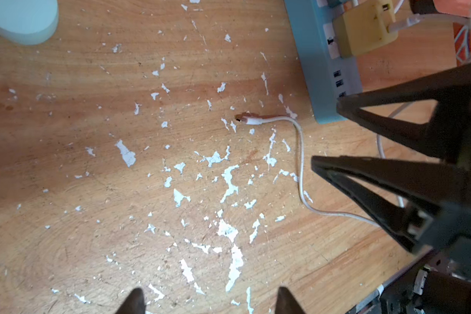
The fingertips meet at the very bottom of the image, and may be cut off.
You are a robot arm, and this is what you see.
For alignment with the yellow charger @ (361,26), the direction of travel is right.
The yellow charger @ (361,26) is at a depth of 244 millimetres.
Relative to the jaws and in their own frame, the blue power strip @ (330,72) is 125 millimetres to the right, 38 millimetres up and 209 millimetres forward.
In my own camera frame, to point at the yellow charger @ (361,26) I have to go up.
